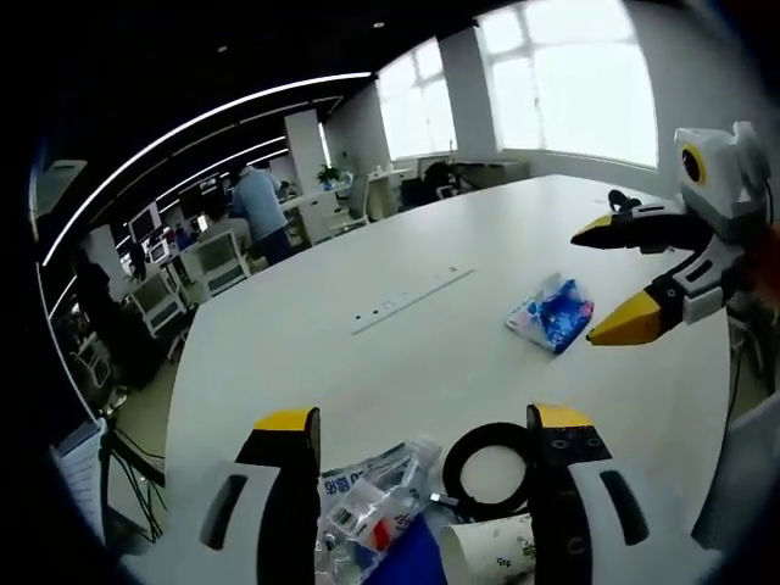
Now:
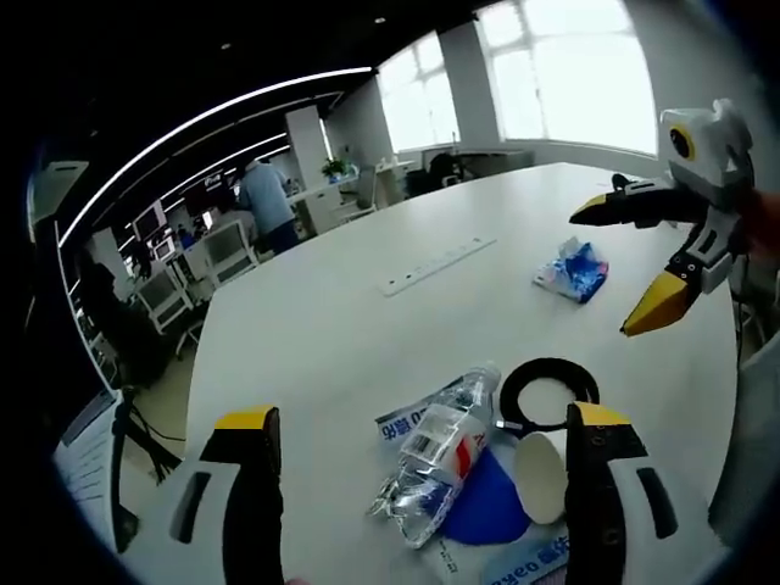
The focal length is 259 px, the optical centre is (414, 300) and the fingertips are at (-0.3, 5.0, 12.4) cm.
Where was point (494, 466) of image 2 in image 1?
[425, 534]
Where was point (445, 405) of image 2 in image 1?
[370, 482]
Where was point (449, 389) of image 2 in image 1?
[388, 456]
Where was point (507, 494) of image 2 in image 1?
[434, 561]
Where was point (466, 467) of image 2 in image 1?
[384, 543]
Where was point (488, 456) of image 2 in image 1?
[420, 525]
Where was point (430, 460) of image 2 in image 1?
[349, 533]
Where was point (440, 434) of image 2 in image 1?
[361, 511]
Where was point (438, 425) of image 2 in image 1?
[360, 502]
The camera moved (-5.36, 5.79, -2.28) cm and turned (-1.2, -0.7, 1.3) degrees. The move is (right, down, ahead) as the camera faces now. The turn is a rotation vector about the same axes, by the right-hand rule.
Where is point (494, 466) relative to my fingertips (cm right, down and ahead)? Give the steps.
Match in image 1: (425, 534)
Lens distortion: too large to triangulate
Estimated depth ≈ 18.3 cm
Right of the camera ≈ 6.9 cm
Down from the camera ≈ 14.4 cm
Offset = (right, down, depth) - fingertips = (6.9, 14.4, 18.3) - (-0.3, 5.0, 12.4) = (7.2, 9.4, 5.9) cm
If I closed now, would that point be between the fingertips? no
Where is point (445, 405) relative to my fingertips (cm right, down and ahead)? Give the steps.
Match in image 1: (370, 482)
Lens distortion: too large to triangulate
Estimated depth ≈ 19.2 cm
Right of the camera ≈ 2.4 cm
Down from the camera ≈ 8.3 cm
Offset = (right, down, depth) - fingertips = (2.4, 8.3, 19.2) - (-0.3, 5.0, 12.4) = (2.7, 3.3, 6.8) cm
If I closed now, would that point be between the fingertips? no
